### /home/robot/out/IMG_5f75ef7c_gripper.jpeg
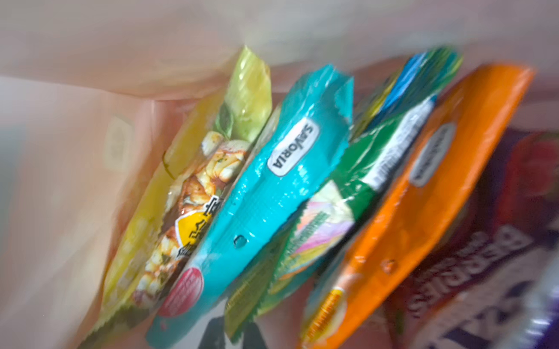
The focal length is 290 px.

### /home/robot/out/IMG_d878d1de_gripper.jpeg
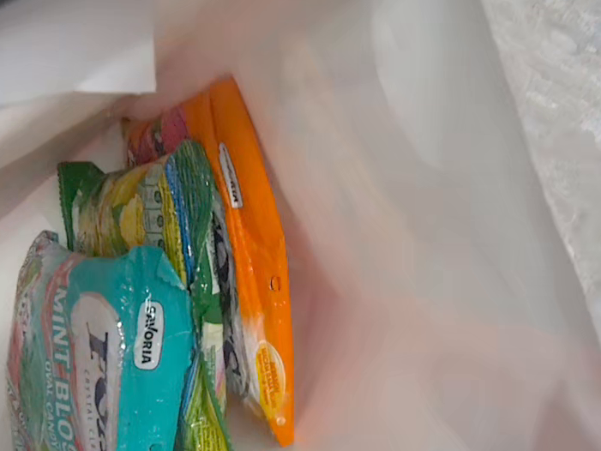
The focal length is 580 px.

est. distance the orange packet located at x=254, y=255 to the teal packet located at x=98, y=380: 7.3cm.
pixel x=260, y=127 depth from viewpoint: 22.6cm.
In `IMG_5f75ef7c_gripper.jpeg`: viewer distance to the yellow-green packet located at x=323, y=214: 12.9cm.
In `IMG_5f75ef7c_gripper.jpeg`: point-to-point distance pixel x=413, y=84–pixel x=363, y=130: 2.4cm.
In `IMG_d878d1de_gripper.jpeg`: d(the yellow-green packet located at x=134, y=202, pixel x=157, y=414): 8.1cm.
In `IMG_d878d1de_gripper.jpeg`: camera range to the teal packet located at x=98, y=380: 20.9cm.
